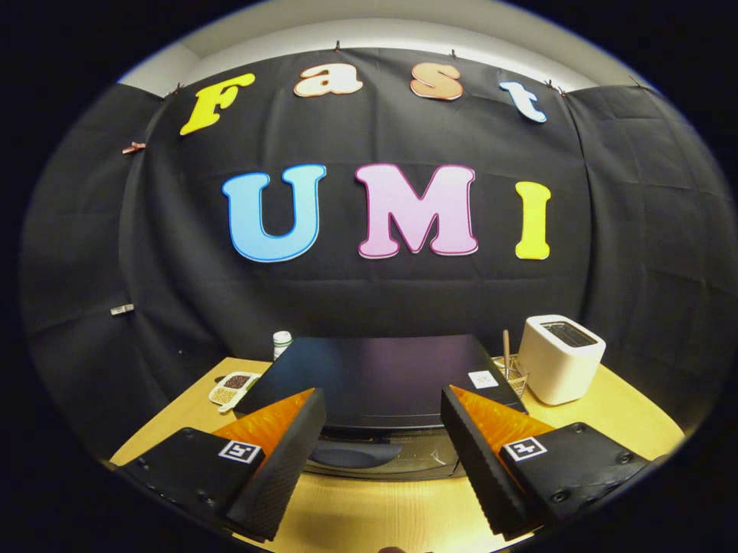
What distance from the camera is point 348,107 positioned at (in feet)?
2.041

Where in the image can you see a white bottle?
(281,342)

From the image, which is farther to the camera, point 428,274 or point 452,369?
point 428,274

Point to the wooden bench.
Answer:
[625,414]

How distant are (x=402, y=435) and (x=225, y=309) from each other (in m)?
0.691

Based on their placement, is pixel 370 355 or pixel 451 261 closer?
pixel 370 355

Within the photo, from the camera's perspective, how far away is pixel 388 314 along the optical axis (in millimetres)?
726

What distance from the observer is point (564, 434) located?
0.053 m

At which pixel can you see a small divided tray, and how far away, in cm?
(234, 387), 50.0 cm

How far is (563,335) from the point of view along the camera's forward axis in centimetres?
40.0

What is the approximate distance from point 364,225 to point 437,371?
499 millimetres

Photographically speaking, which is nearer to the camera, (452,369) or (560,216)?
(452,369)

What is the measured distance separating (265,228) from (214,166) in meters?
0.325

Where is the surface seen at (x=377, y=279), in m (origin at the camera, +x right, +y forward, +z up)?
(0.022, 0.710, -0.011)

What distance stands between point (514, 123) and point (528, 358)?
2.974 feet

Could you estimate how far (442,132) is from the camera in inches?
25.52

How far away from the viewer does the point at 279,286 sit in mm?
700

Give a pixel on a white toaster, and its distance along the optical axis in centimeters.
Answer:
(560, 357), 33.9 centimeters

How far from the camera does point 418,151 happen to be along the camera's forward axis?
2.158 feet

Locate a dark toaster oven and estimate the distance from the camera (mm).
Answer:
(380, 376), 307 mm

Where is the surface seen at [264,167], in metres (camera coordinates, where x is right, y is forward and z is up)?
(-0.317, 0.641, 0.375)

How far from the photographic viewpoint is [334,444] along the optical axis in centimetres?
21.2
